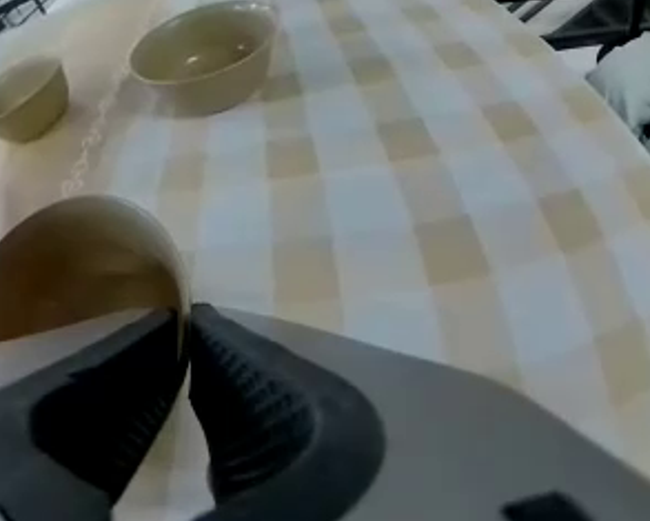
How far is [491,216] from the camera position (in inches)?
7.25

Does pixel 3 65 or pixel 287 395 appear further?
pixel 3 65

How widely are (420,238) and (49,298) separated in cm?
18.3

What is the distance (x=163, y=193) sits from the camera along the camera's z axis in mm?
192

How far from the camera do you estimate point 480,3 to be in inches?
10.81

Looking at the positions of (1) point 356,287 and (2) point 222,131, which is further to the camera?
(2) point 222,131

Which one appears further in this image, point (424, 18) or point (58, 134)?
point (424, 18)

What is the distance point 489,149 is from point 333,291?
12.4cm

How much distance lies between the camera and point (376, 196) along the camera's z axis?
0.19m

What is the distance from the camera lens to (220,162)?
202 millimetres

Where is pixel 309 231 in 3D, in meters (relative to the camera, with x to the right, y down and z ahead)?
(-0.008, -0.015, 0.182)

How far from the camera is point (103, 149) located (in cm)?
21.0

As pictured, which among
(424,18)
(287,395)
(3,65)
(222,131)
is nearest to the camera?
(287,395)

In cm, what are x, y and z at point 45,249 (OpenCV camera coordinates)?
(-12.2, 0.4, 11.9)

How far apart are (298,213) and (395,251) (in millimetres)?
53

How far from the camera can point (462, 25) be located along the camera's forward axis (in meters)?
0.26

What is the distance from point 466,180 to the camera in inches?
7.60

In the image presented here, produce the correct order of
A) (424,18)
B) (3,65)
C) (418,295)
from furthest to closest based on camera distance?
(3,65) > (424,18) > (418,295)

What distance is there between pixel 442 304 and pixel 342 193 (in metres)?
0.07

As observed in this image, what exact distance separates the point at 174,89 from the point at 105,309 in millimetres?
150

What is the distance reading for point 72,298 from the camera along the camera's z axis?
0.13 metres

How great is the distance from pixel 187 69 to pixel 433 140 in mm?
196

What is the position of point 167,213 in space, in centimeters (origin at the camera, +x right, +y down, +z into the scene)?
(-9.1, -2.4, 18.5)
